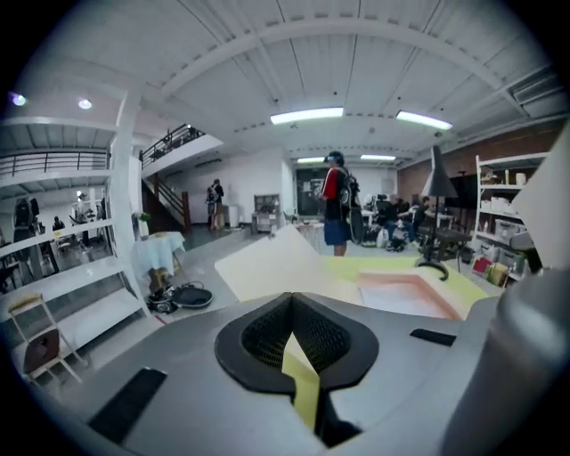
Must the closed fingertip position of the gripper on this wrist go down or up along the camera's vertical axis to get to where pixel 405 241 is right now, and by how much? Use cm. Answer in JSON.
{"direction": "down", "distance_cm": 28.9}

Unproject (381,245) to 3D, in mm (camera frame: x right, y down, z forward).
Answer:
(2117, 398, 2727)

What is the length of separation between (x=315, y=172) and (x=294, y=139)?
2.019 metres

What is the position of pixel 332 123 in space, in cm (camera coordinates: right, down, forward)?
(104.1, -251.7, 267.3)

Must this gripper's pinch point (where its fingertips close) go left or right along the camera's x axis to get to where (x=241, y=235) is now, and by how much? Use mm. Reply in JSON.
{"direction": "left", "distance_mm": 1388}

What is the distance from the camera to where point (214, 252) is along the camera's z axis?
2.699m

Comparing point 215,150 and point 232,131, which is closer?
point 232,131

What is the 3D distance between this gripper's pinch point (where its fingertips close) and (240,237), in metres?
3.901

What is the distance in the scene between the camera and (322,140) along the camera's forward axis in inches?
144.58

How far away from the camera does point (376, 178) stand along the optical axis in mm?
5049

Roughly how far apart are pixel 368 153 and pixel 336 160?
3.895 m

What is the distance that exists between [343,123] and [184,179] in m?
5.955

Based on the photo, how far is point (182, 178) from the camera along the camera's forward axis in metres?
4.580

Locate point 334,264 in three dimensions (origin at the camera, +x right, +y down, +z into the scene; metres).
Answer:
(0.202, 0.165, 0.573)

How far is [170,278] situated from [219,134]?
3144 millimetres

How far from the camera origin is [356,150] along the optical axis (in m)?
4.194

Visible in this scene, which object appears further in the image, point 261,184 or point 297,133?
point 261,184

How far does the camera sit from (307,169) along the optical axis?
5390mm

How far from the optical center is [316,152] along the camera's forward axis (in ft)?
15.161

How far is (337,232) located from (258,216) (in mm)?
3123

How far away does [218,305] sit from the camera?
1.367m

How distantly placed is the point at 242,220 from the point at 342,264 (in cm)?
449.1

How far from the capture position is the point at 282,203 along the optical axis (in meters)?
4.355

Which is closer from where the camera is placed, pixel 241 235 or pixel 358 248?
pixel 358 248

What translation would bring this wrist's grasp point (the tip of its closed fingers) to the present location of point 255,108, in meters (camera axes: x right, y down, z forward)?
(-0.667, -2.383, 1.953)
